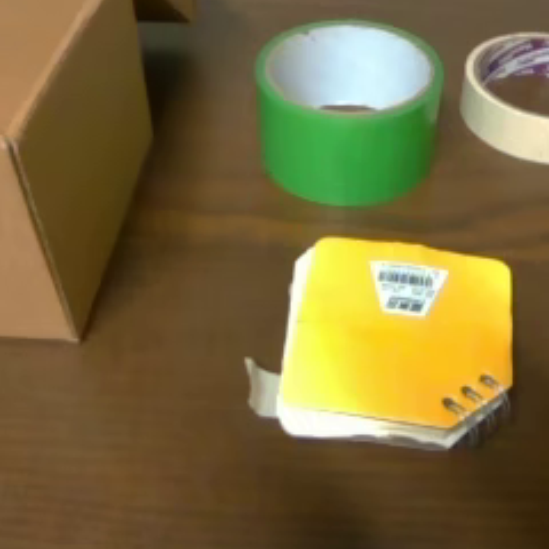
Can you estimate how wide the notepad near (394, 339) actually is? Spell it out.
Eight centimetres.
